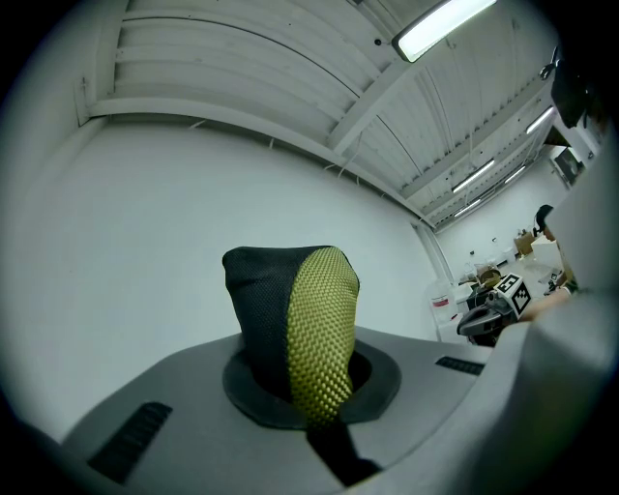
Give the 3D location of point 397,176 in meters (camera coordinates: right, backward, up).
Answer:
(1.246, -1.695, 0.989)

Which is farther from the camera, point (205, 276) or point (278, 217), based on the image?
point (278, 217)

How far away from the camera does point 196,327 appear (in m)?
0.29

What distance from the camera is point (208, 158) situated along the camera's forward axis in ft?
1.86

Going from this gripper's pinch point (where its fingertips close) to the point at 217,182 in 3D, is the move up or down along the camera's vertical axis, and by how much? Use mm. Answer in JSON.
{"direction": "up", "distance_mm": 338}

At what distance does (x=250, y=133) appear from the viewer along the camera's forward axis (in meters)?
0.85

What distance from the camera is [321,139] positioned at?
106.8 centimetres

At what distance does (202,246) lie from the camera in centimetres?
39.7

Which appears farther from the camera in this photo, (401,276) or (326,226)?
(401,276)

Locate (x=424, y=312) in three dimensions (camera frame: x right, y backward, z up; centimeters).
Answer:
(106.2, -105.3, -58.6)

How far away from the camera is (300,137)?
871 mm

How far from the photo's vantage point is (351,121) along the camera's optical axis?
861 millimetres

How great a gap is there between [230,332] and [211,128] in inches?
44.77

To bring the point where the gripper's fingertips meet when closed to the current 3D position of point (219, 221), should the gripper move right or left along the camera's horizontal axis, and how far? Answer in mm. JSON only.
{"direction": "left", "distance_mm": 319}

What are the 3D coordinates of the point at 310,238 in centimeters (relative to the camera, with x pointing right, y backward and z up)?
(1.9, -70.2, 4.9)

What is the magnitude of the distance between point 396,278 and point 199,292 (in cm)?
117.1

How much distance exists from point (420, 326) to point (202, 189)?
1.63 metres

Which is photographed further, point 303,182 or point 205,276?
point 303,182

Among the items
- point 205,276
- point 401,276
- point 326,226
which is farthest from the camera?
point 401,276

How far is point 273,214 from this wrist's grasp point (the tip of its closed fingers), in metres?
0.59

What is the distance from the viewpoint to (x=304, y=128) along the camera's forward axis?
0.94 meters

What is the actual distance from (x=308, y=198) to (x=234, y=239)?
52.2 cm

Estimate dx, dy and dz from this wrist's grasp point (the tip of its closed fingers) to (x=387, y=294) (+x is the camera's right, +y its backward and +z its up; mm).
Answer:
(503, -729, -240)

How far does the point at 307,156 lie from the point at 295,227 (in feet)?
2.85

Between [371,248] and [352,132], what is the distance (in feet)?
2.89

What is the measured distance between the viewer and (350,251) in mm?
826

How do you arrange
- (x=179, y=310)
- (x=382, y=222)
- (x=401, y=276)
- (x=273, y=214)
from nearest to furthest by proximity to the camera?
(x=179, y=310), (x=273, y=214), (x=401, y=276), (x=382, y=222)
